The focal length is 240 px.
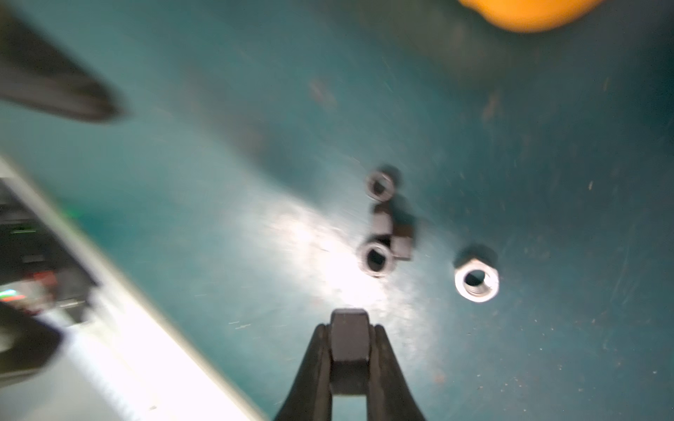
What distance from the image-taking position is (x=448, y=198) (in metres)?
0.157

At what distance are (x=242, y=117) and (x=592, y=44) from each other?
9.12 inches

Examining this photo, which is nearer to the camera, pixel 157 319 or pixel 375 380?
pixel 375 380

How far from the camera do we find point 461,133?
0.152 meters

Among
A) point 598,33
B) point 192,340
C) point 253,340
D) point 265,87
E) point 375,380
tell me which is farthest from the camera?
point 192,340

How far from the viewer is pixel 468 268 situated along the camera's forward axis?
0.499 feet

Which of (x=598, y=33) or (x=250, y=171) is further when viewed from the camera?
(x=250, y=171)

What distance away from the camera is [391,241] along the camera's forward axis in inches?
6.52

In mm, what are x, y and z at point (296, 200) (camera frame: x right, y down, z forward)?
(-37, -4, 190)

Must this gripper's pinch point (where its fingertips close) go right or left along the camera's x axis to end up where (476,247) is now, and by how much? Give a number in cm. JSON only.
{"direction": "right", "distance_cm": 8.8}

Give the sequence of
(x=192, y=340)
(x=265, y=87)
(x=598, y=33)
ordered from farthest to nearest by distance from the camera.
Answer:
(x=192, y=340) > (x=265, y=87) > (x=598, y=33)

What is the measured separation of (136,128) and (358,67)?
0.728 feet

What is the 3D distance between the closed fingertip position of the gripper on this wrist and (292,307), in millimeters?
116

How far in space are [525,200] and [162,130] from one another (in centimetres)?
29.9

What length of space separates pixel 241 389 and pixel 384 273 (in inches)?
7.10

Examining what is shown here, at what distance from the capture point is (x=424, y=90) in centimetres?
15.6

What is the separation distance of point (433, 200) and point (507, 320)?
0.086 m

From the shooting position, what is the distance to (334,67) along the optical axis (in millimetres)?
172

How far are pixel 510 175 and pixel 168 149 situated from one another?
0.917 feet

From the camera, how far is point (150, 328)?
25.0 cm

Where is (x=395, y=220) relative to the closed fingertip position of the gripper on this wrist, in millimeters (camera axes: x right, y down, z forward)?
(37, -42, 73)

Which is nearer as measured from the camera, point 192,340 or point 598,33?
point 598,33

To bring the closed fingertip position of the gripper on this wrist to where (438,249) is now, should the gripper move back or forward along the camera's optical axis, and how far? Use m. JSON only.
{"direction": "forward", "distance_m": 0.067}

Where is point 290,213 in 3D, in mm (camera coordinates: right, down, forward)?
(-42, 5, 192)

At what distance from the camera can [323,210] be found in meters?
0.184

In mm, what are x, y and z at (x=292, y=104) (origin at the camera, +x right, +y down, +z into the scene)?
(-39, -74, 183)

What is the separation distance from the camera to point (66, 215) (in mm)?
275
